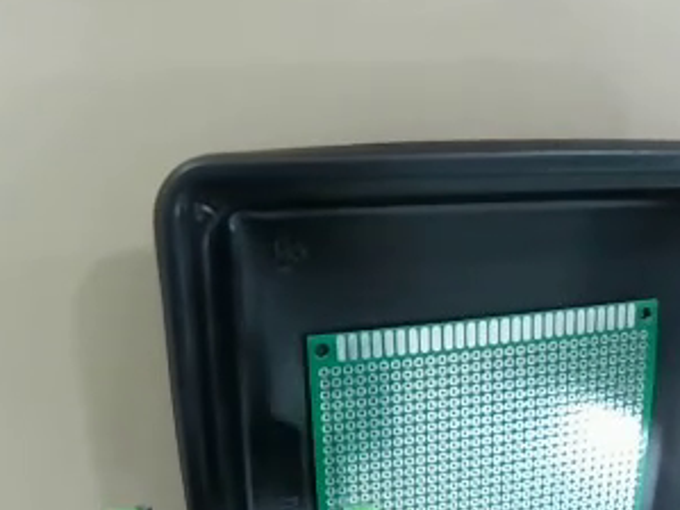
pixel (321, 58) depth from viewpoint	15.5 cm
pixel (128, 217) depth (from camera)	15.5 cm
pixel (114, 401) distance from lens	16.2 cm
pixel (128, 217)–pixel (558, 367) distance	9.7 cm
pixel (558, 367) depth	17.6 cm
pixel (89, 472) z-depth	16.5 cm
depth to pixel (133, 28)	14.8 cm
